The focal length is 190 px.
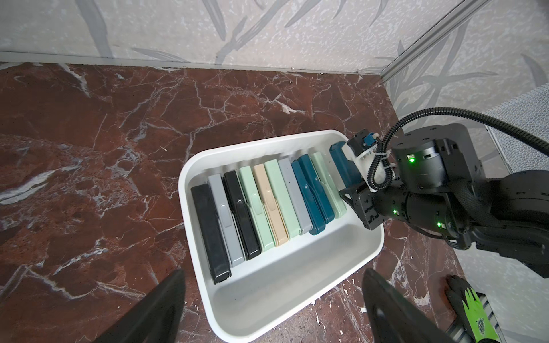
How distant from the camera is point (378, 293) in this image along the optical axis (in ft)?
0.262

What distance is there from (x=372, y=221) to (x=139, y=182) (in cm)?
38.4

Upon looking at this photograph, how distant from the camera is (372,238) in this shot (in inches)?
15.42

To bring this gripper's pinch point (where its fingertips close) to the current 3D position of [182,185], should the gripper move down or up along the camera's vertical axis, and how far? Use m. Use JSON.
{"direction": "up", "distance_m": 0.032}

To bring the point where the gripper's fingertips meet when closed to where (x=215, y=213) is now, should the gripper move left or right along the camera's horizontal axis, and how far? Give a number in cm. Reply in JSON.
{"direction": "left", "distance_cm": 9.1}

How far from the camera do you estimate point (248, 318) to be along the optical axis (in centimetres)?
27.8

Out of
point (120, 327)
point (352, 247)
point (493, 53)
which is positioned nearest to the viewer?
point (120, 327)

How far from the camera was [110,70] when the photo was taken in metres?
0.334

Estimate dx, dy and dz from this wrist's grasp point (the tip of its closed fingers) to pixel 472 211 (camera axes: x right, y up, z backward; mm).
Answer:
(209, 10, -106)

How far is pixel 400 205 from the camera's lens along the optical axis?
0.277m

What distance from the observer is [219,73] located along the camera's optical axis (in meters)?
0.419

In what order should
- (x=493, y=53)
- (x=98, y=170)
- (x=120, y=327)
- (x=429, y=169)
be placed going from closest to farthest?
(x=120, y=327) → (x=429, y=169) → (x=98, y=170) → (x=493, y=53)

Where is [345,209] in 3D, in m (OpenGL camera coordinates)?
(0.157, -0.079, -0.419)

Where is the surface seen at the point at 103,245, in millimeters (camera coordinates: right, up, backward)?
(-237, -98, -267)

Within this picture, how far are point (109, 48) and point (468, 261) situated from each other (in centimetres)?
105.1

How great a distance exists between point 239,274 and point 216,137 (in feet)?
0.781

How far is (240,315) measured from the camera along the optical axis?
284 millimetres

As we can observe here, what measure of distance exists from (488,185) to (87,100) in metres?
0.559

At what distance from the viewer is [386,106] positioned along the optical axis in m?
0.650

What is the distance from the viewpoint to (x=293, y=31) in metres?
0.435

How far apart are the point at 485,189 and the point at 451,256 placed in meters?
0.526

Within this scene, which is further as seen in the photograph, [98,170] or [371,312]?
[98,170]

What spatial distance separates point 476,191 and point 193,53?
1.632 feet

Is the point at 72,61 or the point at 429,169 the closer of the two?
the point at 429,169

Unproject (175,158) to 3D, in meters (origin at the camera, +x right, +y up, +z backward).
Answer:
(-0.170, 0.019, -0.337)

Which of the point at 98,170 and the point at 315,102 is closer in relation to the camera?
the point at 98,170

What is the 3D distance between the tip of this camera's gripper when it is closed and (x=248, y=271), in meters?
0.266
